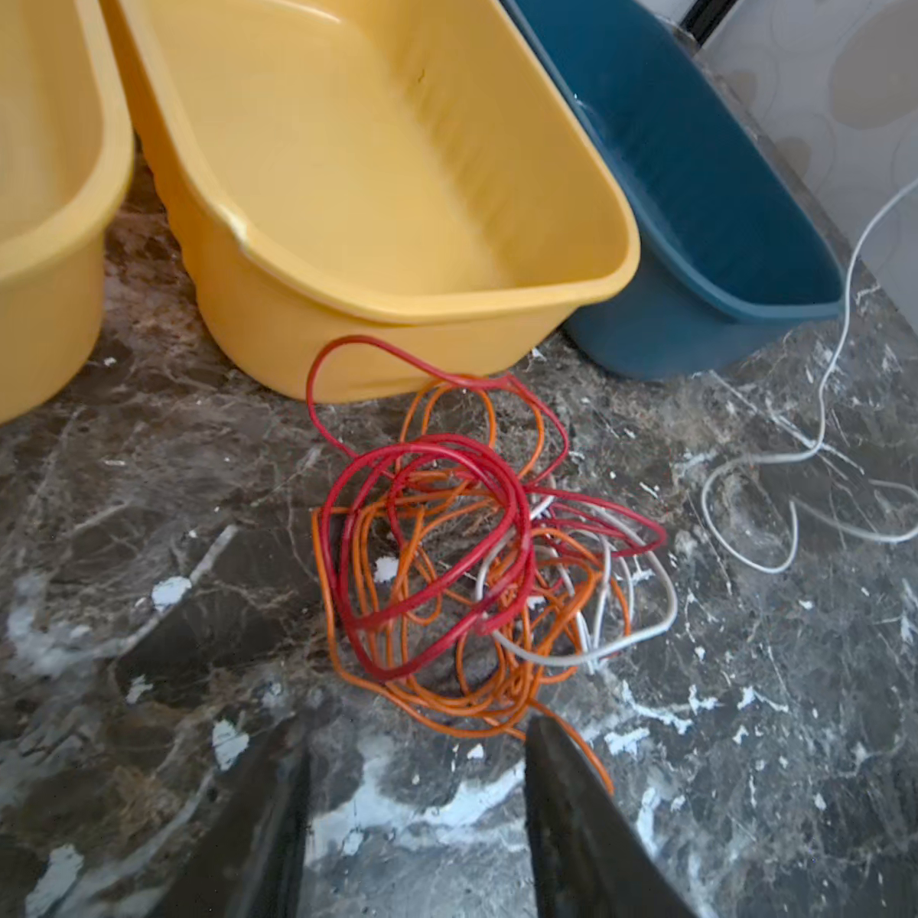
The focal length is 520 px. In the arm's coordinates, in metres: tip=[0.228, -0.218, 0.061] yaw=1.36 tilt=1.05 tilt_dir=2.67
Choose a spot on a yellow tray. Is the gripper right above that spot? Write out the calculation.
Yellow tray: pixel (388, 189)
Where the gripper would land: (326, 765)
Offset right in the image ~ 0.010 m
Offset up in the image ~ 0.221 m
Image right, in the arm's axes = (cos(yaw), sin(yaw)) = (cos(1.36), sin(1.36)) = (0.209, 0.978)
Image up, in the arm's axes = (-sin(yaw), cos(yaw)) = (-0.978, 0.209)
Move = offset right * image right + offset up * image up = 0.010 * (0.209, 0.978) + 0.221 * (-0.978, 0.209) = (-0.214, 0.056) m
New position = tip + move = (0.228, -0.218) + (-0.214, 0.056) = (0.014, -0.162) m
Length of the move = sqrt((-0.214)**2 + 0.056**2) = 0.221 m
Lined up (within 0.02 m)? 0.221 >= 0.02, so no
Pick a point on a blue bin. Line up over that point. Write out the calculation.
Blue bin: pixel (740, 275)
Where the gripper would land: (326, 765)
Offset right in the image ~ 0.227 m
Offset up in the image ~ 0.239 m
Image right, in the arm's axes = (cos(yaw), sin(yaw)) = (cos(1.36), sin(1.36)) = (0.209, 0.978)
Image up, in the arm's axes = (-sin(yaw), cos(yaw)) = (-0.978, 0.209)
Move = offset right * image right + offset up * image up = 0.227 * (0.209, 0.978) + 0.239 * (-0.978, 0.209) = (-0.186, 0.272) m
New position = tip + move = (0.228, -0.218) + (-0.186, 0.272) = (0.042, 0.054) m
Length of the move = sqrt((-0.186)**2 + 0.272**2) = 0.330 m
Lined up already (within 0.02 m)? 0.330 >= 0.02, so no
